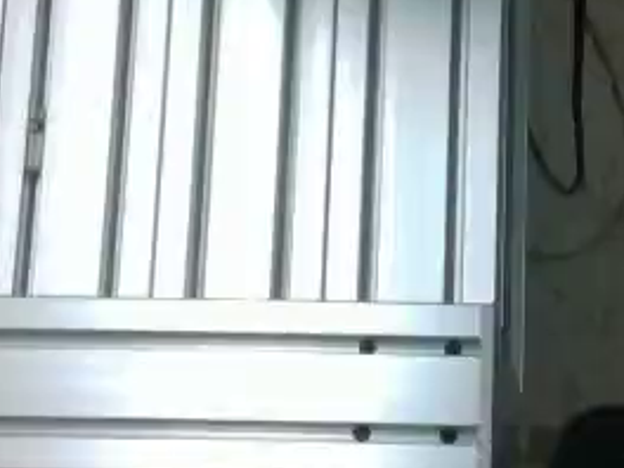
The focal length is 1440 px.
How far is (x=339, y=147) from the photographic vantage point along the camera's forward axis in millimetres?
514

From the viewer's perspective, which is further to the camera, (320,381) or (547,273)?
(547,273)

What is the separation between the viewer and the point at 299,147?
51.8 centimetres

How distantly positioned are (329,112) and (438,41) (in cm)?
4.7

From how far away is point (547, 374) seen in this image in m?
1.243

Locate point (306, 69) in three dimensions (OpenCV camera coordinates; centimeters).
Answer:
(-0.2, -5.9, 52.2)

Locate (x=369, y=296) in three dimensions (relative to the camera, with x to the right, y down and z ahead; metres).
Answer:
(0.020, 0.022, 0.506)

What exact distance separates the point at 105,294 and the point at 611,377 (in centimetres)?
79.6

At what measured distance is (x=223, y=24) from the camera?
0.527 metres

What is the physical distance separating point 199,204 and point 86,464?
9.6cm

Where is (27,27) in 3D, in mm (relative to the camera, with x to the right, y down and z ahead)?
(-102, -75, 537)

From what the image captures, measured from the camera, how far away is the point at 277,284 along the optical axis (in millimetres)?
509

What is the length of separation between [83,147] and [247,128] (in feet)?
0.191

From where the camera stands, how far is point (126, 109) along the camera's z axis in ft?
1.737

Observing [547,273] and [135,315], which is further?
[547,273]

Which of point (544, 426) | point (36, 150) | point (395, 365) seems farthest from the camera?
point (544, 426)

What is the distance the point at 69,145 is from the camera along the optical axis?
52.7 cm

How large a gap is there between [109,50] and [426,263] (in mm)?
139

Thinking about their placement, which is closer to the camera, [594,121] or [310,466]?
[310,466]

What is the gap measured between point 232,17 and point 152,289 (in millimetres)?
102

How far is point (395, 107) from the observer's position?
51.2 cm

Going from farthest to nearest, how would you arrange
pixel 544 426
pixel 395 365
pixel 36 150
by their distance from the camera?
pixel 544 426 > pixel 36 150 > pixel 395 365

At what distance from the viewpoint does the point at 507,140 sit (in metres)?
0.522
